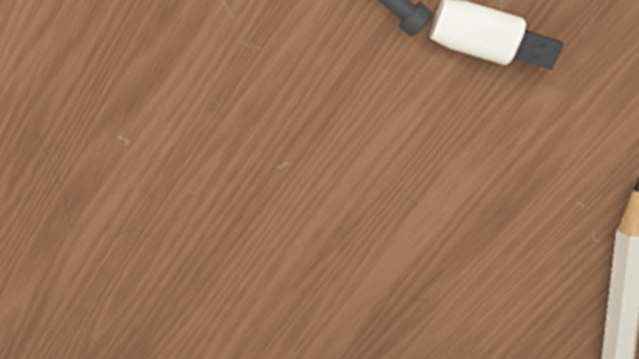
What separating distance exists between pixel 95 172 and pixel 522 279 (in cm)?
15.1

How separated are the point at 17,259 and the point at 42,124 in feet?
0.185

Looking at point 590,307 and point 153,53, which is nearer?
point 153,53

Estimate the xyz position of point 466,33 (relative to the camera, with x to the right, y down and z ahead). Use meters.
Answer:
(0.041, -0.041, 0.206)

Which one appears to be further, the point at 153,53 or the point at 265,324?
the point at 265,324

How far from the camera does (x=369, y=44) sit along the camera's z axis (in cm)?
22.0

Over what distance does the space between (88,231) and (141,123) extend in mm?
48

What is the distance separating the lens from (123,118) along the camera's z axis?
23.3 cm

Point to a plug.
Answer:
(491, 34)

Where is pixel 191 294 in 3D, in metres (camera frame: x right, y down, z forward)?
(-0.047, 0.043, 0.258)

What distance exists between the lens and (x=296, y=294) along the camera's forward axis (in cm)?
25.5

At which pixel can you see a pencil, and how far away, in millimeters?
(622, 316), 238 millimeters

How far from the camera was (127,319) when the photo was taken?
26.4 cm

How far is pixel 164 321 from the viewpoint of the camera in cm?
26.3

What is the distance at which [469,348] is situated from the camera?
258 mm

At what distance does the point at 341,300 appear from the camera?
0.834 ft

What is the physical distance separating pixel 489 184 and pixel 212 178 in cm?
9.1

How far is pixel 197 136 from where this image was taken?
0.234 meters
